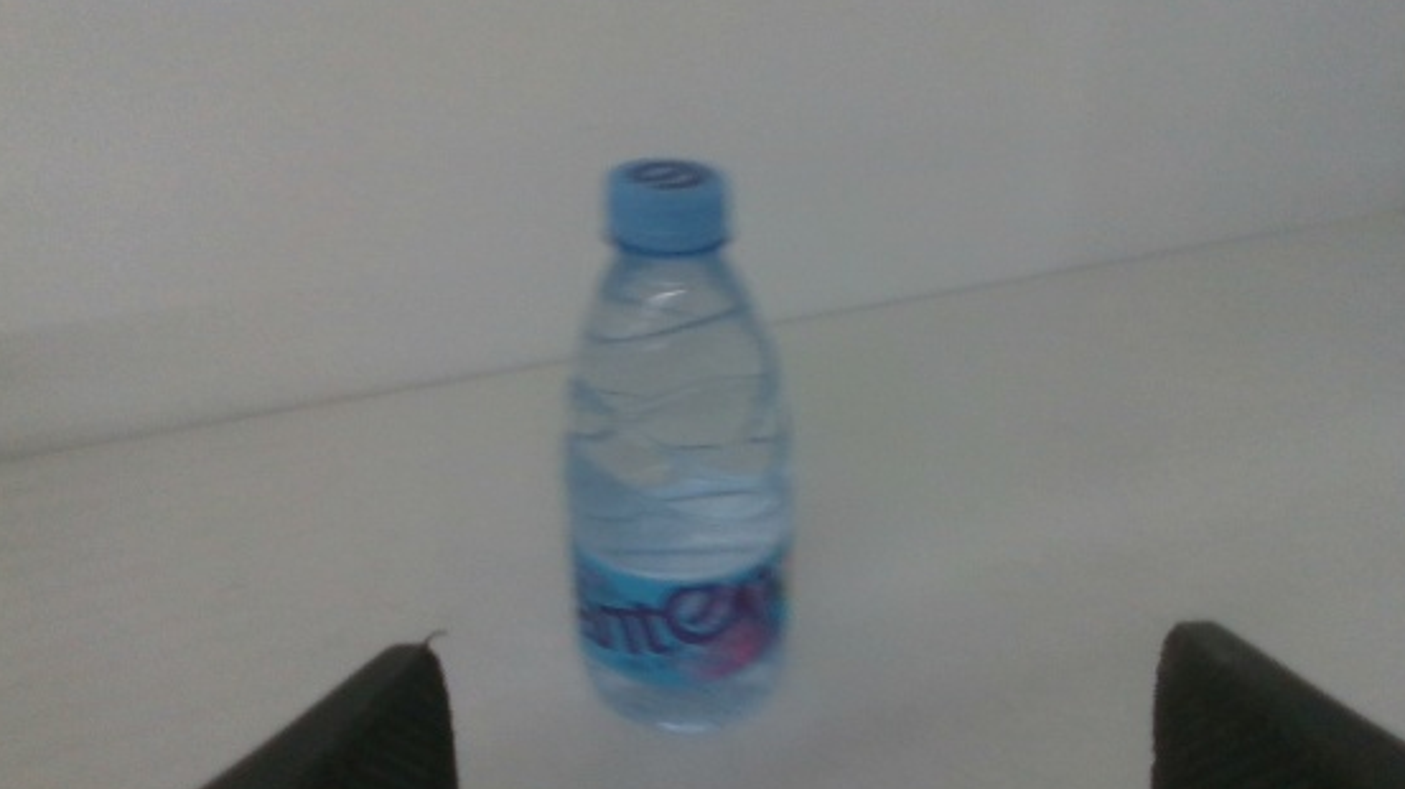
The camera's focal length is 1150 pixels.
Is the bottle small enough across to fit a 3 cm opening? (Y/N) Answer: N
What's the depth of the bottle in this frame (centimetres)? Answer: Approx. 33.4 cm
